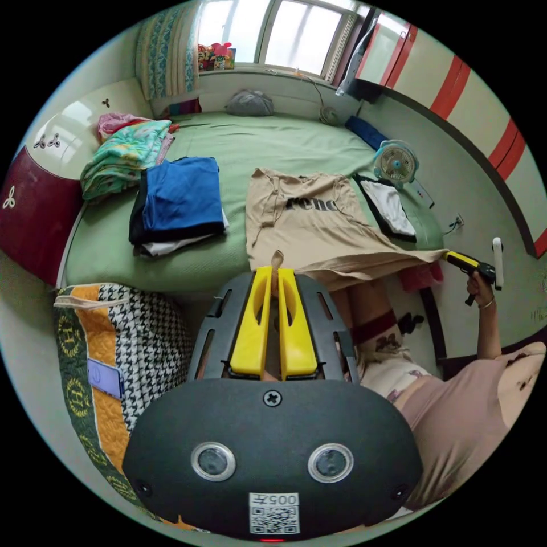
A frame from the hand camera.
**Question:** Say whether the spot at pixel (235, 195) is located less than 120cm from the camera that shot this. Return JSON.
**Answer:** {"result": true}

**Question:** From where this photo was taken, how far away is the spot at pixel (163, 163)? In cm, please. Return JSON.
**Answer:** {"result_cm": 38}

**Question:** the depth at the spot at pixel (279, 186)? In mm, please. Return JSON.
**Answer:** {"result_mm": 548}

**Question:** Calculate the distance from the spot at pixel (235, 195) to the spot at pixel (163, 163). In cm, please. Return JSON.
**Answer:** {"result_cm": 29}

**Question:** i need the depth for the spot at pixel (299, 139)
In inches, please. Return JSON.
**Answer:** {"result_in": 31}

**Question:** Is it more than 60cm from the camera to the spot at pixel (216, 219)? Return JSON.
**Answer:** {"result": false}

